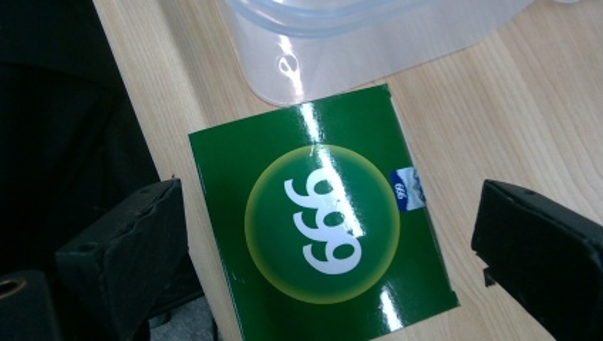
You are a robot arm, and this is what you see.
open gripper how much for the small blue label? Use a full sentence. The true width of the small blue label is 10 mm.
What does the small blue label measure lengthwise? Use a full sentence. Measured along its longest side, the small blue label is about 15 mm.
